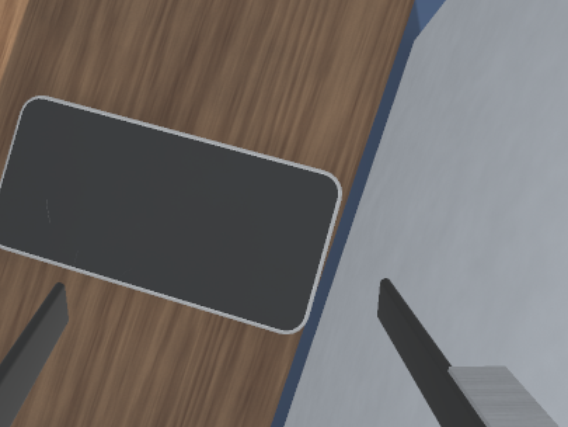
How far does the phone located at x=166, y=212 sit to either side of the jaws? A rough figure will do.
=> left 3 centimeters
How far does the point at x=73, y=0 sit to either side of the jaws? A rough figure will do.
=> left 7 centimeters
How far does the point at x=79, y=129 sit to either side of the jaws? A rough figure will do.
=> left 7 centimeters
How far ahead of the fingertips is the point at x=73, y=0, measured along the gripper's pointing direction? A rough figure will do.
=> ~12 centimeters
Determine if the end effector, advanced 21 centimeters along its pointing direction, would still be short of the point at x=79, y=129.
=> nope
